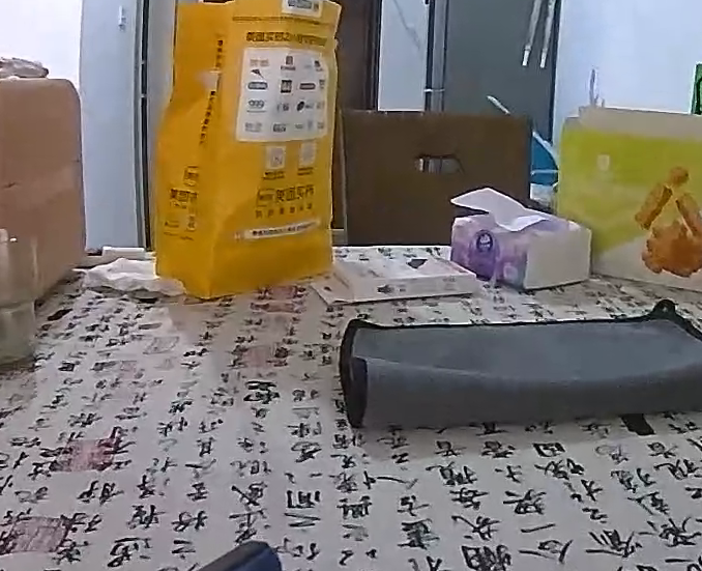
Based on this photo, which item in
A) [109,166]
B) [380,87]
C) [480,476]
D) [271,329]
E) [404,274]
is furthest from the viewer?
[380,87]

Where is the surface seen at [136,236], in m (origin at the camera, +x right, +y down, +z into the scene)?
(-1.123, -0.262, 3.914)

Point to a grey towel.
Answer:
[550,367]

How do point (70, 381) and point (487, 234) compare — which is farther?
point (487, 234)

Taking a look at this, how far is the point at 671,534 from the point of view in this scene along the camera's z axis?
346 mm

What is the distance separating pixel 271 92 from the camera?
2.502ft

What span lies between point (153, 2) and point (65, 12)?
1534 mm

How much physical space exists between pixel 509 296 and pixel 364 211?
2.775 ft

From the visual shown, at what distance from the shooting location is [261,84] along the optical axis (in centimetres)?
76.0

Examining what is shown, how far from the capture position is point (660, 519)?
14.10 inches

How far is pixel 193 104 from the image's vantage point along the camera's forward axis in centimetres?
80.0

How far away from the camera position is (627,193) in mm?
838

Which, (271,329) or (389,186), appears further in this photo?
(389,186)

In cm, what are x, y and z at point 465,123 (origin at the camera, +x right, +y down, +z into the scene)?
(22.8, -33.6, 157.2)

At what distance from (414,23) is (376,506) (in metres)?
4.997

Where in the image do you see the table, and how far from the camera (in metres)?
(534, 559), 0.335 metres

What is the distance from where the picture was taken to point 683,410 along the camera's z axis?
0.490 metres

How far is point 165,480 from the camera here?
0.425 meters

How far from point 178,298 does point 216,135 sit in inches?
6.81
